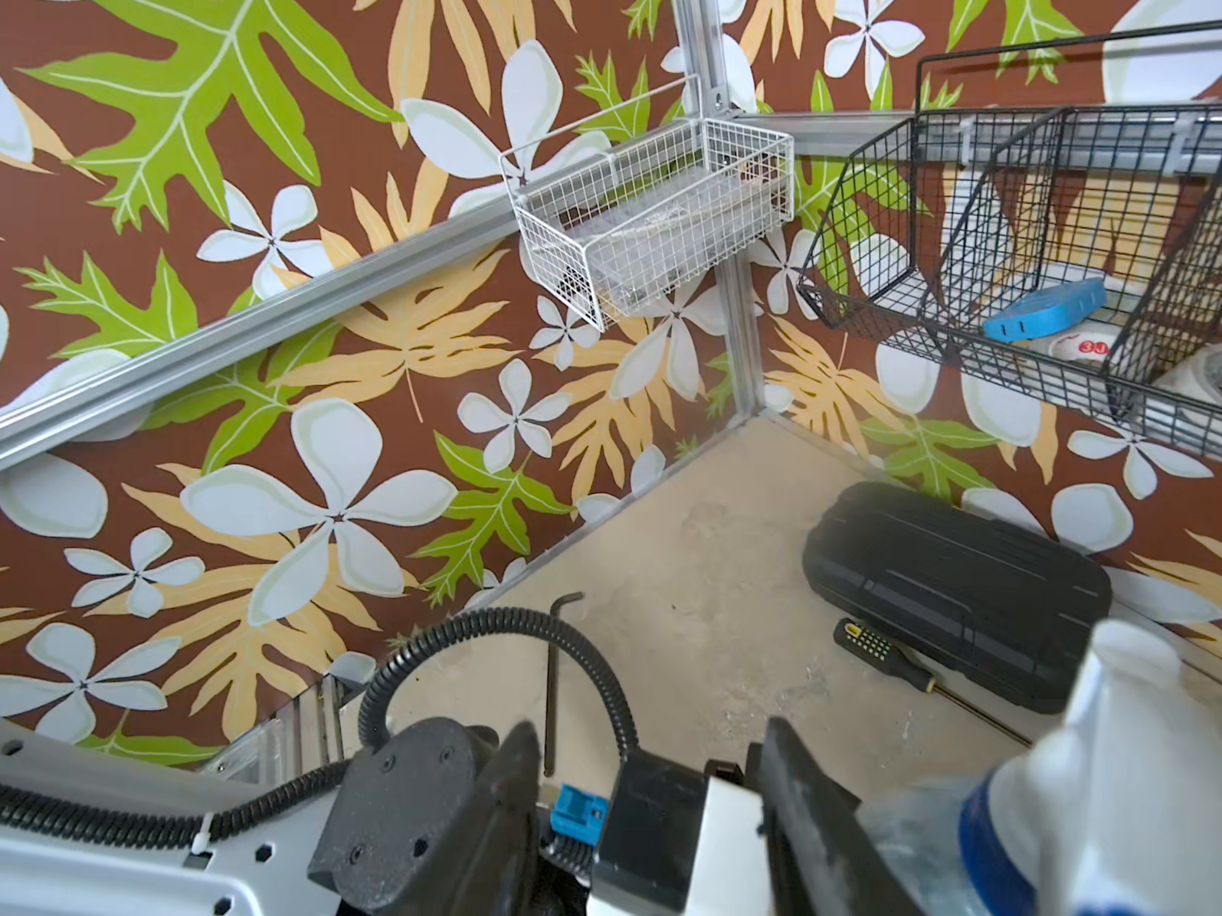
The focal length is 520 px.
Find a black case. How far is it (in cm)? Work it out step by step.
Pixel: (972, 588)
Edge pixels: (921, 652), (985, 519)
Span in pixels = √((985 − 921)² + (652 − 519)²) = 148 px
Real span ≈ 14.3 cm
Distance = focal length × real span / span in pixels = 520 × 14.3 / 148 = 50.2 cm
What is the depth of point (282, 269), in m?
0.478
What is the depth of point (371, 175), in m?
0.488
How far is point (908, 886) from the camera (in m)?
0.186
